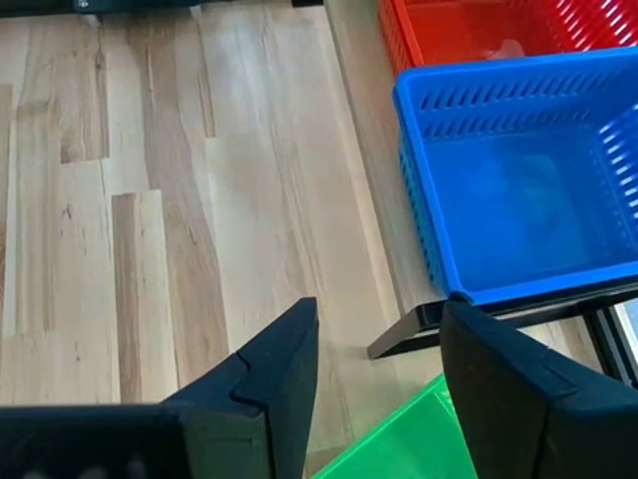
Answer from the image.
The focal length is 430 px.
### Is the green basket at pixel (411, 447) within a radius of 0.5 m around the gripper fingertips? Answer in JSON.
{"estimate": true}

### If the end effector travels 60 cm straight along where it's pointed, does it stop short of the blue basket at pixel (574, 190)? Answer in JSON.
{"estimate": false}

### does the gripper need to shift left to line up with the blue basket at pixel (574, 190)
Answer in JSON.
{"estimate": false}

